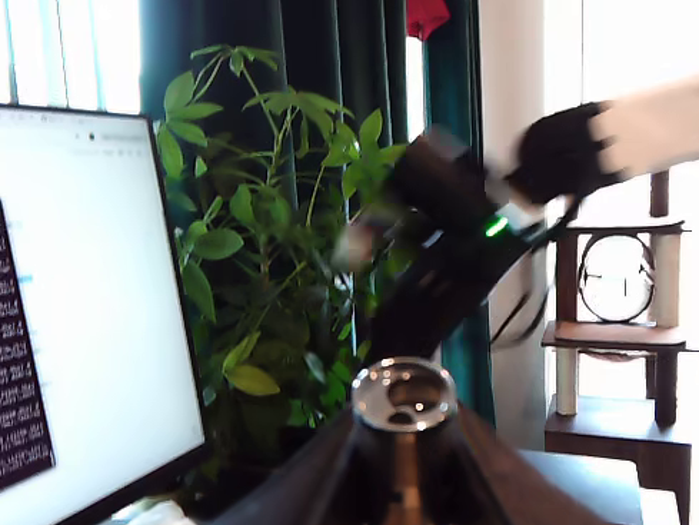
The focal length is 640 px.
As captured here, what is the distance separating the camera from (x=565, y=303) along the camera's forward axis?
2.18m

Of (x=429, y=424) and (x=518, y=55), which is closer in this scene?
(x=429, y=424)

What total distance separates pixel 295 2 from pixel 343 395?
111.0 cm

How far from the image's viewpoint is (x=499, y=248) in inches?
18.39

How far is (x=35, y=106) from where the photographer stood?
1.684 ft

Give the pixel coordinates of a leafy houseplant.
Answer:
[273,288]

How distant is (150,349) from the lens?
585 millimetres

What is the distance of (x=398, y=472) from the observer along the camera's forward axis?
0.336ft

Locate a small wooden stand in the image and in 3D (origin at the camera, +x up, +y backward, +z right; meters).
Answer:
(615, 359), at (-0.332, -2.152, 0.906)

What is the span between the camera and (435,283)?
0.48 m

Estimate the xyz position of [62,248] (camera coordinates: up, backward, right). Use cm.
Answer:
(1.1, -51.8, -22.2)

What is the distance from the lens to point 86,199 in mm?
542

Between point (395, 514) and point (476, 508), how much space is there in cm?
1.6

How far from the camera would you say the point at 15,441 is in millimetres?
470

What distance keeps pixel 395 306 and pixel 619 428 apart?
1.72 metres

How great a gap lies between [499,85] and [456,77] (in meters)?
0.18

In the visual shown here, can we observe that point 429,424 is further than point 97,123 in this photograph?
No

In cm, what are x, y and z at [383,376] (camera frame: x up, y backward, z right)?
(-2.0, -11.2, 0.6)

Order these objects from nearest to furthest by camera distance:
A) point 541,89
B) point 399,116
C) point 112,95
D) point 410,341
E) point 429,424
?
point 429,424 < point 410,341 < point 112,95 < point 399,116 < point 541,89
